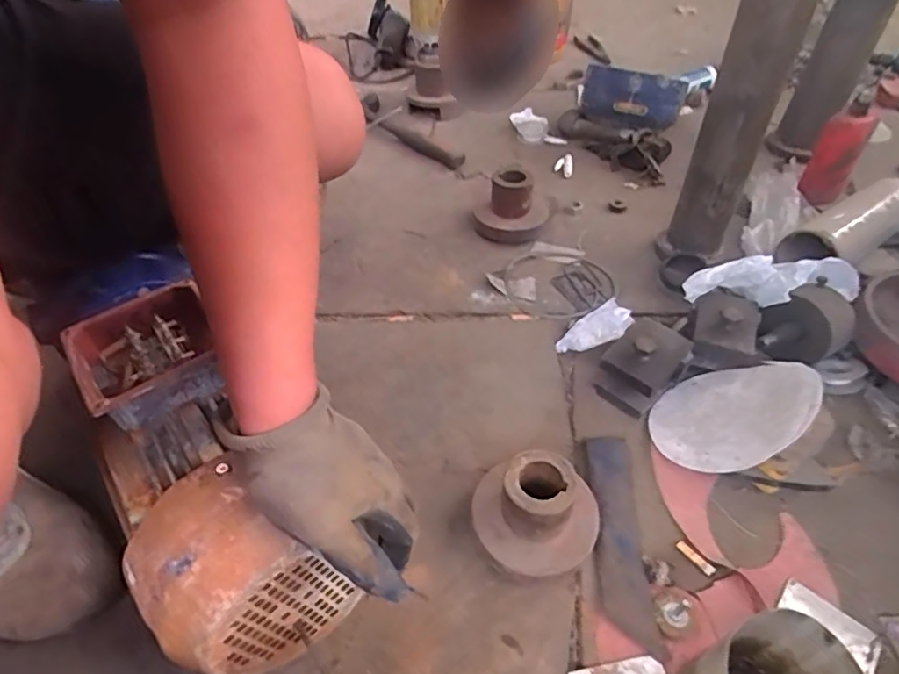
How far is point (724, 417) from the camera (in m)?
0.588
